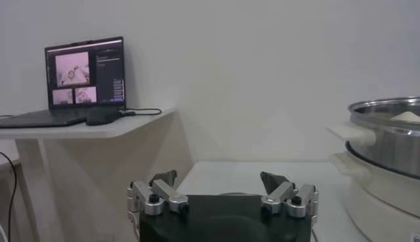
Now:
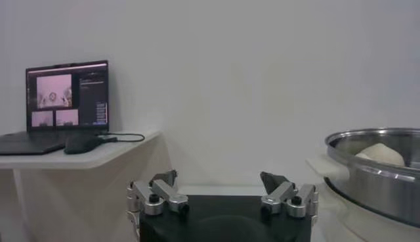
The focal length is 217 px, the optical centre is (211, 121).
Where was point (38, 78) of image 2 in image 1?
[57, 57]
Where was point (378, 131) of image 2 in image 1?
[408, 100]
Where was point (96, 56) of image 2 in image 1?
[110, 34]
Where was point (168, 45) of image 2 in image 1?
[183, 19]
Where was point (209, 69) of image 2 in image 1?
[225, 42]
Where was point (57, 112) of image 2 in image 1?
[76, 89]
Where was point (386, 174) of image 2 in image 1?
[418, 134]
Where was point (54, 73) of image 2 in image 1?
[72, 51]
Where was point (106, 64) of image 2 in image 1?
[121, 41]
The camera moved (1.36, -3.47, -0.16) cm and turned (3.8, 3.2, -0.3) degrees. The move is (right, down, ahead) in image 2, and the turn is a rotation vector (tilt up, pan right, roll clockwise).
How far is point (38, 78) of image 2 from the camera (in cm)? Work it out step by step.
Match in image 1: (57, 57)
Lens distortion: small
Without the rotation = (57, 57) rotated by (-3.8, -3.2, 0.3) degrees = (41, 69)
Disparity in y = 69 - 78 = -9 px, too small to triangulate
Depth ≈ 80.8 cm
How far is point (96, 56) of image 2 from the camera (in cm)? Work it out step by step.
Match in image 1: (110, 34)
Lens distortion: small
Without the rotation = (110, 34) rotated by (-3.8, -3.2, 0.3) degrees = (98, 48)
Disparity in y = 48 - 56 = -8 px, too small to triangulate
Depth ≈ 79.1 cm
